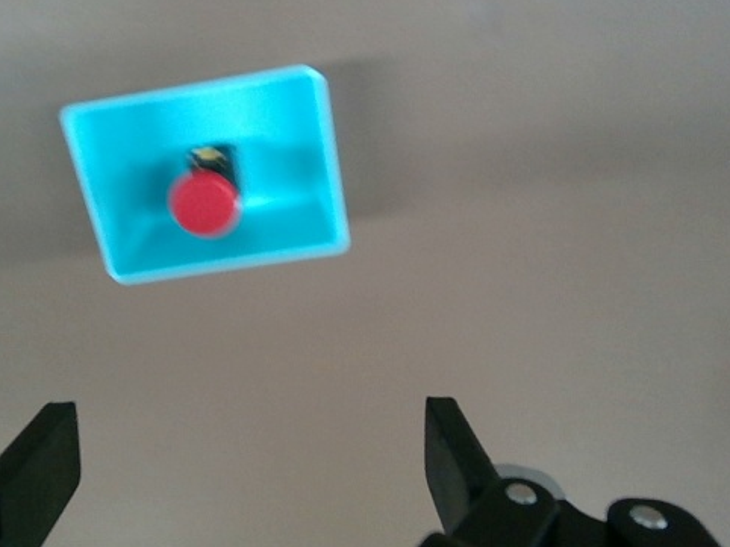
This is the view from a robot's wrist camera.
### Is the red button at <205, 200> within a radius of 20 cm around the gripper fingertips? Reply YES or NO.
YES.

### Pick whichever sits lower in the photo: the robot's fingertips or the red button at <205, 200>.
The robot's fingertips.

